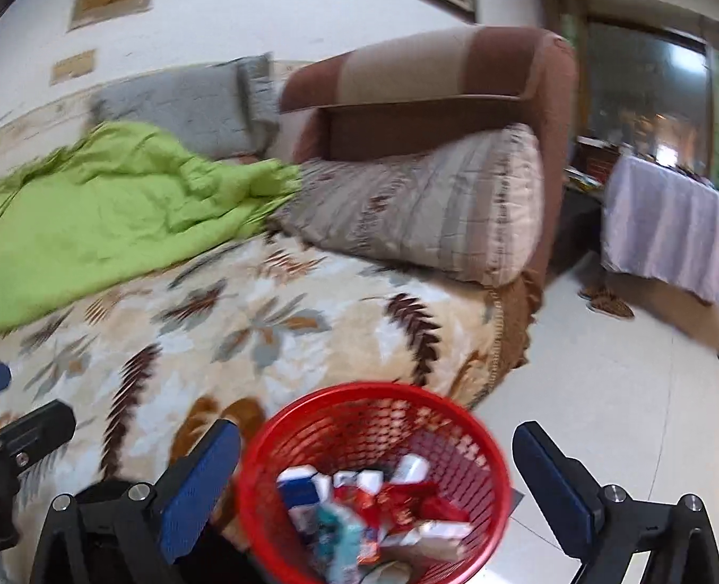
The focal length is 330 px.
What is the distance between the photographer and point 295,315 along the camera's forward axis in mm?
426

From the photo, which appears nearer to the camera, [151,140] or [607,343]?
[151,140]

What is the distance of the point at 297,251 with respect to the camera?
634 mm

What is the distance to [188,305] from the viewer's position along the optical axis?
47.6 cm

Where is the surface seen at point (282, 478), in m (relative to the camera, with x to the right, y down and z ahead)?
(-0.068, 0.155, 0.238)

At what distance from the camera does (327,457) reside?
30.5 centimetres

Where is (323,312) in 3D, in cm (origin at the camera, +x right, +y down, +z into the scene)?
(-4.7, 2.6, 43.2)

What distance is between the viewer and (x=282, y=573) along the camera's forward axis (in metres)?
0.14

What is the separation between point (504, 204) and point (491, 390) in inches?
13.57

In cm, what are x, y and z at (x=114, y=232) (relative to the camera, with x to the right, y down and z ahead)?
(-60.2, -16.5, 62.8)

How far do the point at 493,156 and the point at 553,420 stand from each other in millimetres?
710

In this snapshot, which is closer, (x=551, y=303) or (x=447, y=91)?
(x=447, y=91)

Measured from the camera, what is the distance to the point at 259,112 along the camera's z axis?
2.988 ft

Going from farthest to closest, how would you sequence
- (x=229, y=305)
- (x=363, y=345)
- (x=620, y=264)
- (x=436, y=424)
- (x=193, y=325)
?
(x=620, y=264) → (x=229, y=305) → (x=193, y=325) → (x=363, y=345) → (x=436, y=424)

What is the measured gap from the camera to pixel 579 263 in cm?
162.7

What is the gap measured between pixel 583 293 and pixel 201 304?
161.9 centimetres

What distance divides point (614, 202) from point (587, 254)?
22.31 inches

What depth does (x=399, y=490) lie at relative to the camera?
0.24 m

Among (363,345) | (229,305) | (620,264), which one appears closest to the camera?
(363,345)

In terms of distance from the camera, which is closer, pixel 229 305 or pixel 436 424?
pixel 436 424

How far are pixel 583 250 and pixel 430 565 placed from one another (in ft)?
6.33

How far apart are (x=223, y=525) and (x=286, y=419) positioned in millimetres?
126

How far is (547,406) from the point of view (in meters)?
0.79
